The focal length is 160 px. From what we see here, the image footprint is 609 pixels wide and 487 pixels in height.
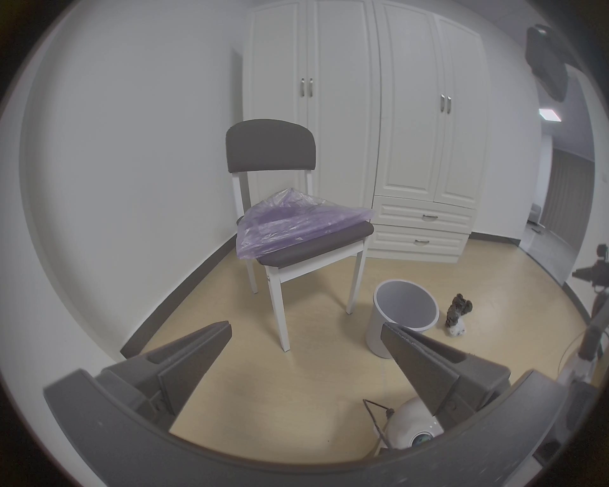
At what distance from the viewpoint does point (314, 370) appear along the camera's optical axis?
19.45 inches

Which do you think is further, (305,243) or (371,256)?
(371,256)

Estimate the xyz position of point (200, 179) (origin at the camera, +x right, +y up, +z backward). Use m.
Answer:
(-0.615, 0.383, -0.838)

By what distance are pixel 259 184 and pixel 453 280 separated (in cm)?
143.6

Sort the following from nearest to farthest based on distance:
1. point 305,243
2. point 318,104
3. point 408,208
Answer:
point 305,243
point 318,104
point 408,208

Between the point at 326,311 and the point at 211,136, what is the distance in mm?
1227

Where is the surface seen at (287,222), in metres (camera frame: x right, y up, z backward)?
(-0.039, 0.053, -0.391)

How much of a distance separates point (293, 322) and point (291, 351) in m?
0.137

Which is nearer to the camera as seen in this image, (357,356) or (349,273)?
(357,356)

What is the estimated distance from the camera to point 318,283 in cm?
90.7

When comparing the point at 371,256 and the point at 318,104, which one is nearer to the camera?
the point at 318,104

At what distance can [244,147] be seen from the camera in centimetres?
52.8

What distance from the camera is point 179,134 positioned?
61.5 centimetres

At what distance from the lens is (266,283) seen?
0.909m

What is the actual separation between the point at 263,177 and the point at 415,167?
3.012ft

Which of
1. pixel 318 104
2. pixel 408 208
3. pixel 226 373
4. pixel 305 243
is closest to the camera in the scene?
pixel 305 243

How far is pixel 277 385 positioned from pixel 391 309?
0.527 m

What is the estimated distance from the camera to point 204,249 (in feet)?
3.094

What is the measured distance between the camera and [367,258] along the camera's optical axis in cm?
112.0

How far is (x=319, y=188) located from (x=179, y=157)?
2.616 ft

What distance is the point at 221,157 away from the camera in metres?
0.991

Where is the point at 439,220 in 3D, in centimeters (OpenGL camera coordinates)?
(88.1, 15.8, -87.8)

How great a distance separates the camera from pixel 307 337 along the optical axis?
0.615 meters
